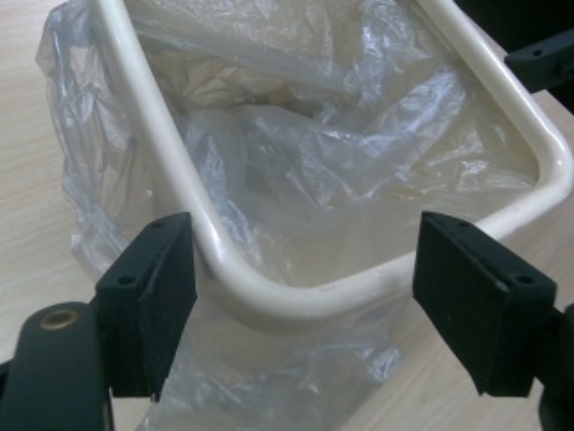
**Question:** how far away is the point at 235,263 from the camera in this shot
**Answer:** ~9.7 cm.

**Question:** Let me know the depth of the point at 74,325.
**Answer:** ~6.3 cm.

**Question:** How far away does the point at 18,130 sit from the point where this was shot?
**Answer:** ~26.2 cm.

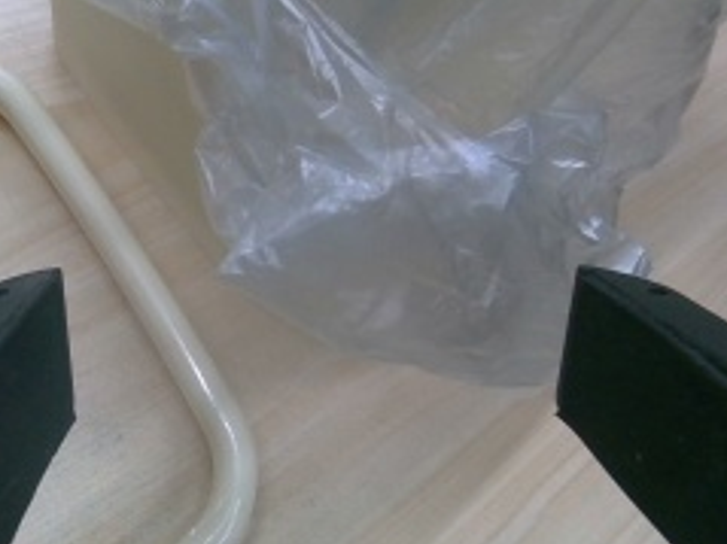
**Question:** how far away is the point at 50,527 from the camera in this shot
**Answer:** ~14.3 cm.

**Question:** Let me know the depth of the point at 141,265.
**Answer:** ~17.5 cm.

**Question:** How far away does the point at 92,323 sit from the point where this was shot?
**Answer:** ~16.8 cm.

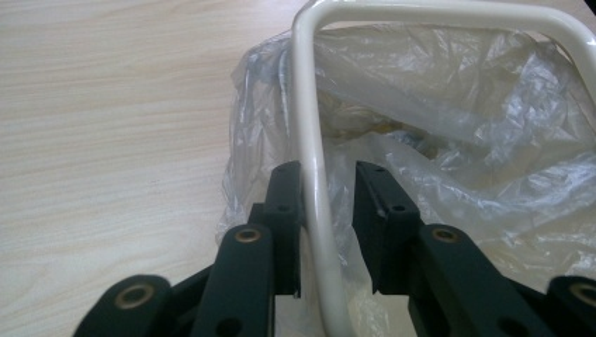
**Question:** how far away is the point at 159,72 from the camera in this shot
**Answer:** ~29.0 cm.

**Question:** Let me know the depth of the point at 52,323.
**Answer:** ~20.9 cm.

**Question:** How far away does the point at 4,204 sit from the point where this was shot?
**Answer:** ~23.0 cm.

